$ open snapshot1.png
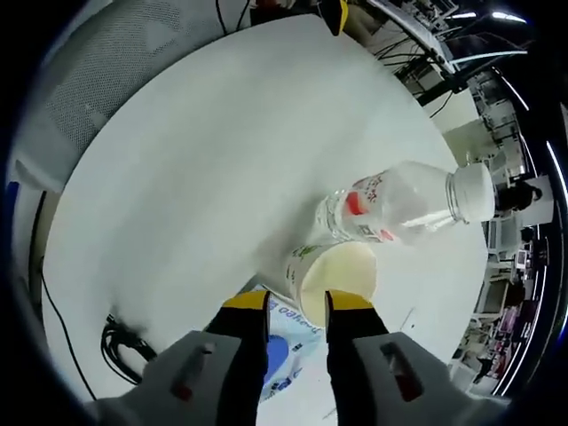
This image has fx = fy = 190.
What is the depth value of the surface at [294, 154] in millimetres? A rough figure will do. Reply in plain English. The camera is 216 millimetres from the surface at [294, 154].
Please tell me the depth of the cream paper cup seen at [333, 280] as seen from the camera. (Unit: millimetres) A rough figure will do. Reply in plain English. Roughly 126 millimetres from the viewpoint.
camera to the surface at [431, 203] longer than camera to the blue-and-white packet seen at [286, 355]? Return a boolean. False
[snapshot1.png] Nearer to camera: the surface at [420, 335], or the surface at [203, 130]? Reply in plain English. The surface at [203, 130] is nearer the lens.
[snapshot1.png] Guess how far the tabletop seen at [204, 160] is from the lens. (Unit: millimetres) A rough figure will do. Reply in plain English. That's 181 millimetres.
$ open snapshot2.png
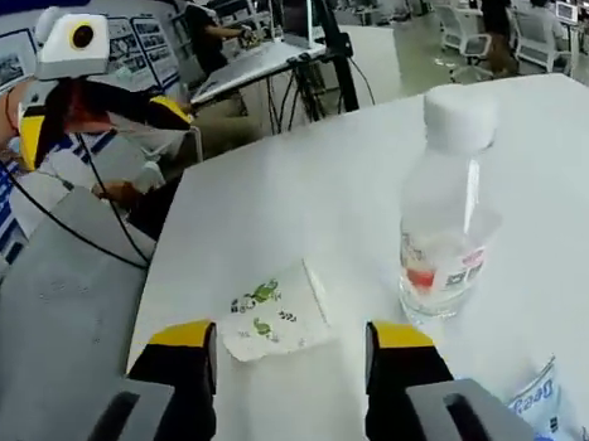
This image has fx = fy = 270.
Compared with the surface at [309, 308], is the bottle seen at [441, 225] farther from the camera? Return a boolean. False
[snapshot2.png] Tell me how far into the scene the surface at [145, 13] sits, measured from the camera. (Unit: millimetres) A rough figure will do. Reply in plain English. Somewhere near 2441 millimetres.
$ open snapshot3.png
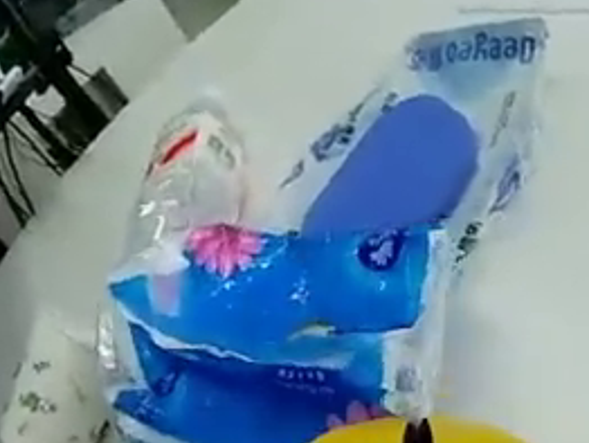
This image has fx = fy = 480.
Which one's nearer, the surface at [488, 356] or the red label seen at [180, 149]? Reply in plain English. It's the surface at [488, 356].
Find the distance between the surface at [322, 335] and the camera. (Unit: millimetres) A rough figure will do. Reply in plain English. Close to 143 millimetres.
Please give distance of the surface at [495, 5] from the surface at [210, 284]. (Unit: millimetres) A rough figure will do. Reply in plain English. Looks like 284 millimetres.
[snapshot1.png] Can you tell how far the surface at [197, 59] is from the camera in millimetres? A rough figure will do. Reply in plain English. About 186 millimetres from the camera.
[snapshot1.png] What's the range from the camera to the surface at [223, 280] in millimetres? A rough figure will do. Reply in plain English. That's 172 millimetres.
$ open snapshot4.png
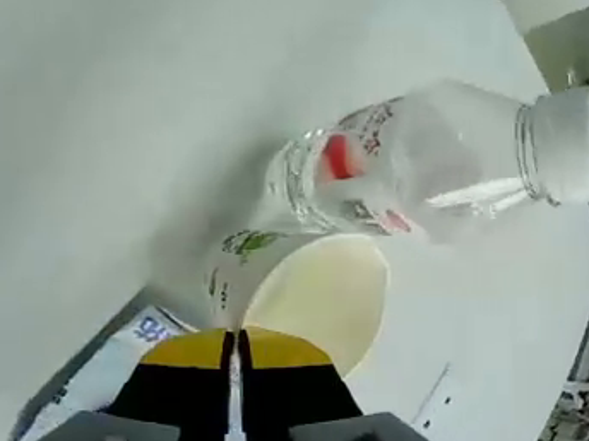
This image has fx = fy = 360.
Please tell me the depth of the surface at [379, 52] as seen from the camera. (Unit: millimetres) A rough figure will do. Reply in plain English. 262 millimetres, roughly.
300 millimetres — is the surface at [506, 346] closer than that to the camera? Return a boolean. False
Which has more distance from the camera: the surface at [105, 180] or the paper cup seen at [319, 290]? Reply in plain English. Probably the surface at [105, 180].
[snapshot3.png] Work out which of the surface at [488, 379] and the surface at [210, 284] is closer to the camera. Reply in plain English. That's the surface at [488, 379].
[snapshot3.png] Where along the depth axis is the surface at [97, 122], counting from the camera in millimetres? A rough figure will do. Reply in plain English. Looks like 732 millimetres.
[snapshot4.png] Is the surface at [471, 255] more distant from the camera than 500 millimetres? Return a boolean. False
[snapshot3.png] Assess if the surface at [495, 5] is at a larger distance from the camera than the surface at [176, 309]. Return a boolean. True
